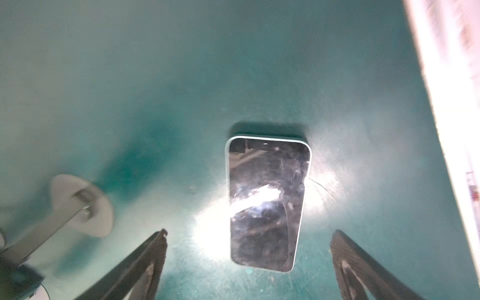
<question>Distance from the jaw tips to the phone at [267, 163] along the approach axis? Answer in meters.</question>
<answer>0.067 m.</answer>
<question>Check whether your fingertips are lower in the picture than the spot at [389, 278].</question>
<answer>No.</answer>
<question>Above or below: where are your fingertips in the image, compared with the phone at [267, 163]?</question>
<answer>Below.</answer>
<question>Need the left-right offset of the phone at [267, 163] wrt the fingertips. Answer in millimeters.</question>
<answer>Right 19 mm.</answer>
